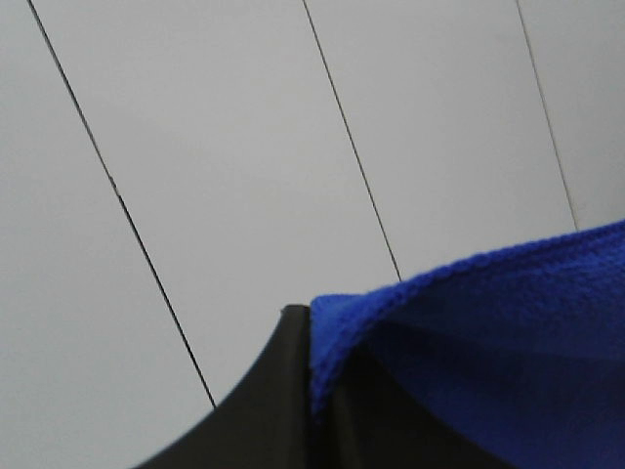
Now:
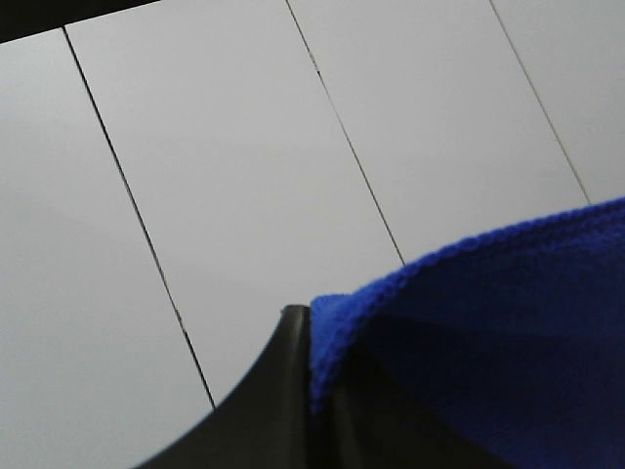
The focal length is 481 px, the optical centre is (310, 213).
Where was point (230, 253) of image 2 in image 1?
[161, 104]
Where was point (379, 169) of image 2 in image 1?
[327, 21]
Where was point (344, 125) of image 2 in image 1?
out of view
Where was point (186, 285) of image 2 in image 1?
[111, 136]
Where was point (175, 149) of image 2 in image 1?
out of view
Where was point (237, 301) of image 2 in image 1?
[169, 156]
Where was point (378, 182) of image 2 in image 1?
[325, 35]
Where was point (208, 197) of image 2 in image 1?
[133, 38]
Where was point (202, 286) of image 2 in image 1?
[130, 139]
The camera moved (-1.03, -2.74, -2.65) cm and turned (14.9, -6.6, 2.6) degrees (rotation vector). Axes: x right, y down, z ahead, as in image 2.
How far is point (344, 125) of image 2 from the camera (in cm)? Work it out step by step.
In image 1: out of view, so can't triangulate
Depth by eye ≈ 93.7 cm
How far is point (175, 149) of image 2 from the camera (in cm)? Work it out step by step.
In image 1: out of view, so can't triangulate
Depth by eye ≈ 87.0 cm
